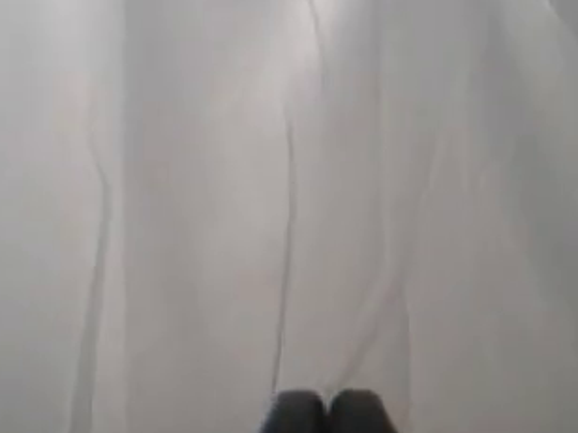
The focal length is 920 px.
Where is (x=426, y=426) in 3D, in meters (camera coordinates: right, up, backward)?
(0.128, -0.195, -0.858)

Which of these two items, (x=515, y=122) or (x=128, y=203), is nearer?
(x=128, y=203)

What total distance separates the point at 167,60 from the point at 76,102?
0.089 meters

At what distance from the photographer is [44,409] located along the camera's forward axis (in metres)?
0.799

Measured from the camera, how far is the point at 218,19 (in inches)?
33.52

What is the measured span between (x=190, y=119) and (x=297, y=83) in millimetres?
106

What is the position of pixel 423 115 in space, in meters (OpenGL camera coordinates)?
(0.128, 0.097, -0.877)

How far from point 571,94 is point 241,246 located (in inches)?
14.43

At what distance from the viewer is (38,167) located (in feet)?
2.661

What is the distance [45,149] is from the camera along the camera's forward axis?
0.813 meters

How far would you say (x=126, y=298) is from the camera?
0.812 meters

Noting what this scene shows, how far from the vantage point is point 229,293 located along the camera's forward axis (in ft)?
2.710

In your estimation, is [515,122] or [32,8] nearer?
[32,8]

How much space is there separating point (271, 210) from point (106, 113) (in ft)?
0.557

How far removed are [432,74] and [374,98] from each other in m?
0.065

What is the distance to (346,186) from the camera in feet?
2.801

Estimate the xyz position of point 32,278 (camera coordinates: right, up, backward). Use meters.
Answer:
(-0.219, -0.053, -0.803)

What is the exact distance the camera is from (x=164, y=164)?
2.708 ft

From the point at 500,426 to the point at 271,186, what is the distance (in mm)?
315

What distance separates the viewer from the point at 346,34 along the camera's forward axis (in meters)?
0.873

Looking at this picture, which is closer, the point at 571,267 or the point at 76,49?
the point at 76,49
